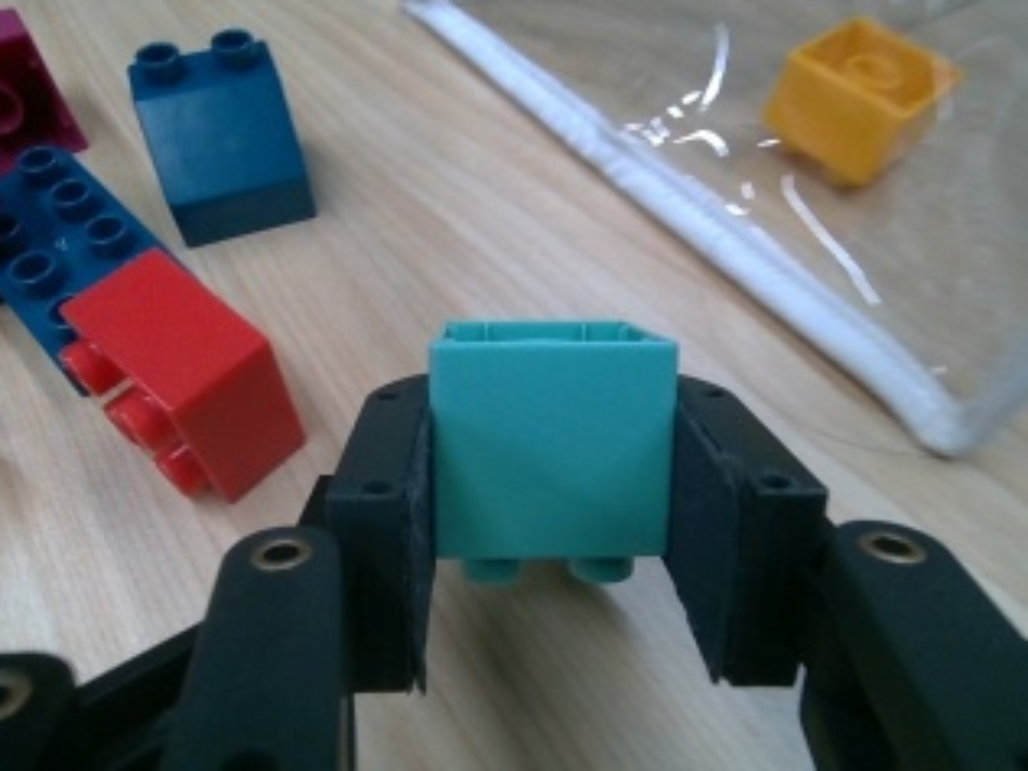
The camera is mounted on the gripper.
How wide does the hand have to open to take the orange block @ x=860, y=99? Probably around 1.3 in.
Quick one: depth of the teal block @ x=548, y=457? Looks like 3.4 in.
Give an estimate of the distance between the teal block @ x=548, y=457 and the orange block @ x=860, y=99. About 5.1 in, straight-line.
